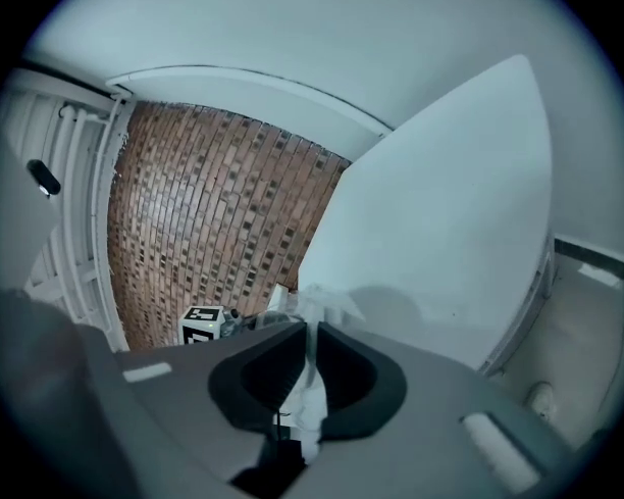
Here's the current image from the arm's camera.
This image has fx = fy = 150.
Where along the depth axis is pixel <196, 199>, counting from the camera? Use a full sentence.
Measured from the camera, pixel <196, 199> is 0.786 m away.
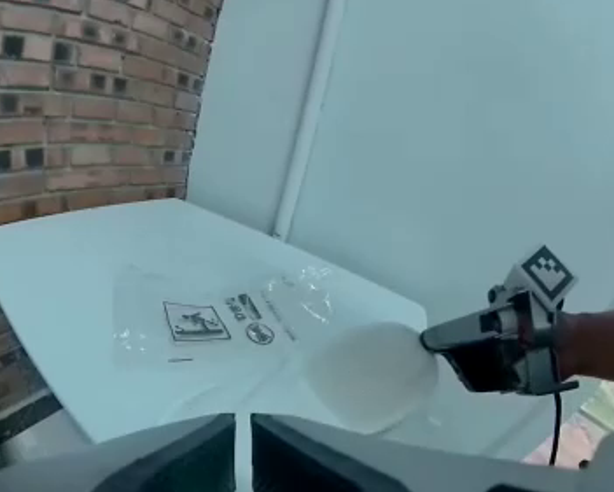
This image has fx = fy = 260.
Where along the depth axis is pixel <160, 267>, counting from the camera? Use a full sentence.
Measured from the camera, pixel <160, 267> is 0.396 m away.
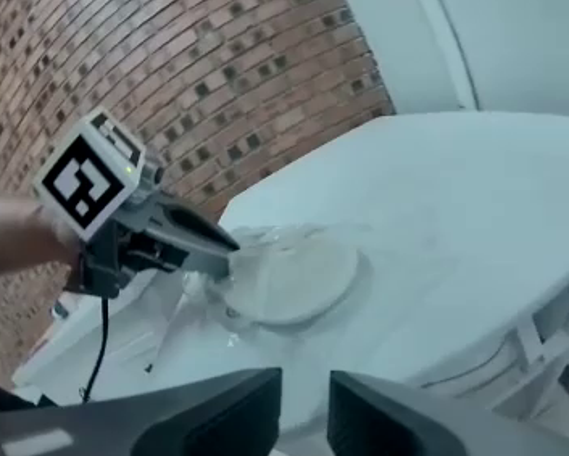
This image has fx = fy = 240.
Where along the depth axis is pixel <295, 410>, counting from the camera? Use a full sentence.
Measured from the camera, pixel <295, 410> is 0.124 m away.
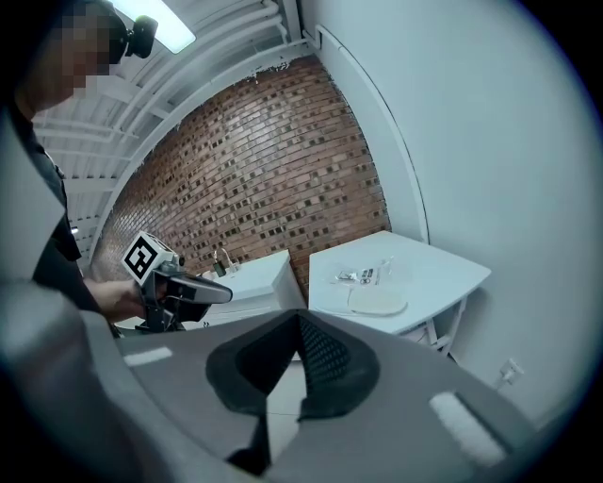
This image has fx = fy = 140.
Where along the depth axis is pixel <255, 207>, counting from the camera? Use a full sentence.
Measured from the camera, pixel <255, 207> is 1.102 m away.
